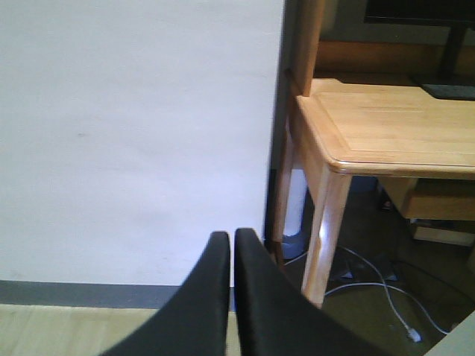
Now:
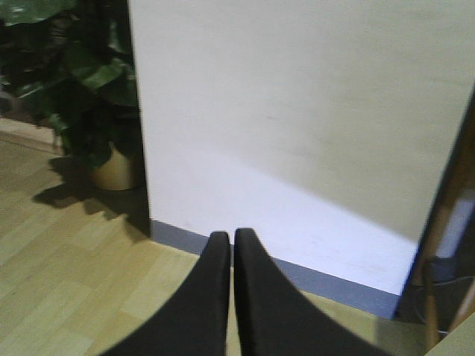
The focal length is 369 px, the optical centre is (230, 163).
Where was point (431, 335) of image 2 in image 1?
hidden
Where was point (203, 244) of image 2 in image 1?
[42, 290]
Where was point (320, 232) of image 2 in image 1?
[168, 246]
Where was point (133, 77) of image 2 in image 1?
out of view
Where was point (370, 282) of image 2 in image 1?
hidden
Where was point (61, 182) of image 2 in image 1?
out of view
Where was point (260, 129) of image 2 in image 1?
[72, 149]
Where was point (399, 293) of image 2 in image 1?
hidden
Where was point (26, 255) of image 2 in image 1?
out of view
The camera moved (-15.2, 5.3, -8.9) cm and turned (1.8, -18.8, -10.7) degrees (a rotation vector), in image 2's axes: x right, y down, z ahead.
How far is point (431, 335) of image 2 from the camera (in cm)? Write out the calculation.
Match in image 1: hidden, so can't triangulate
Depth ~ 113.6 cm
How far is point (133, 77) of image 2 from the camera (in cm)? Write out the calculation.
Match in image 1: out of view, so can't triangulate
Depth ~ 130.1 cm
